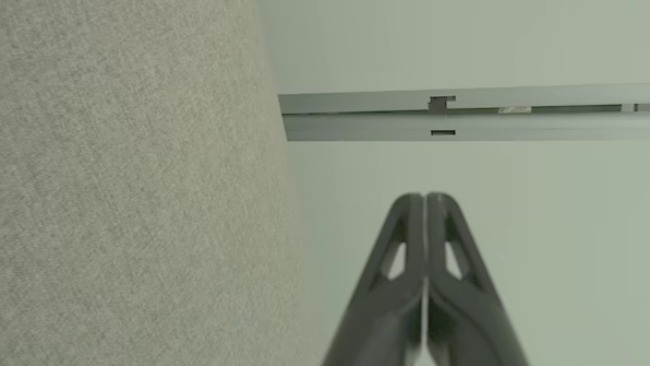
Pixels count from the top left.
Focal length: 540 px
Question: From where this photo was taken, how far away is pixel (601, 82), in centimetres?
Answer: 63.9 centimetres

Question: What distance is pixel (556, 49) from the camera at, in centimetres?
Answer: 63.1 centimetres

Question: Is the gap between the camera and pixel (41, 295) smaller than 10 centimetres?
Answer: nope

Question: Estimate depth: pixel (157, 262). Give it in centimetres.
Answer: 26.7 centimetres

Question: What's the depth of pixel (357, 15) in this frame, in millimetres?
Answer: 672 millimetres

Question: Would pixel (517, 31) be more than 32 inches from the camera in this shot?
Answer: nope

